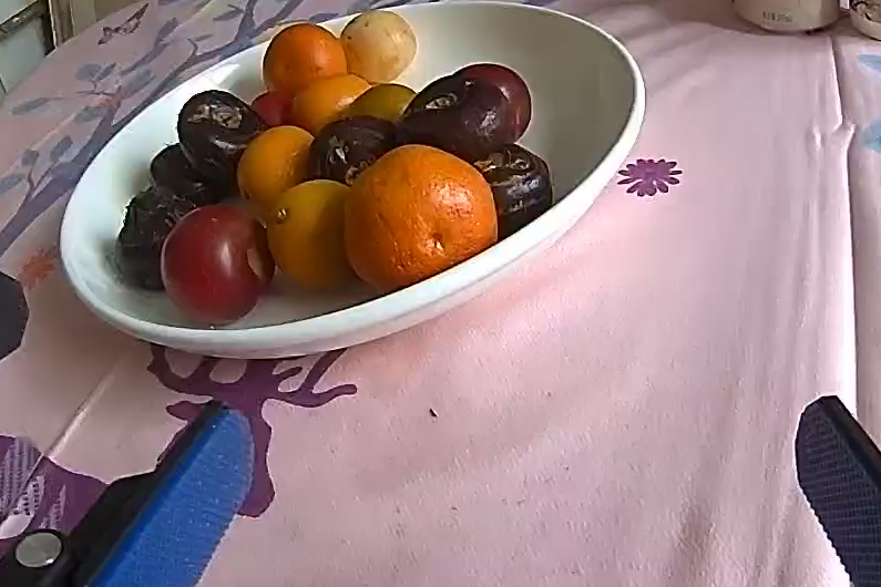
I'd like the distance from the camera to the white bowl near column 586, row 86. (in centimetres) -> I'd estimate 29.8 cm.
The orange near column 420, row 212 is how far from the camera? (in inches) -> About 7.5 in from the camera.
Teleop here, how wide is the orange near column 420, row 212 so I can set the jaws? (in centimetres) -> That'd be about 4.5 cm.
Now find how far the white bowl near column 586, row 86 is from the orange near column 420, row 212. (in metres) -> roughly 0.133 m
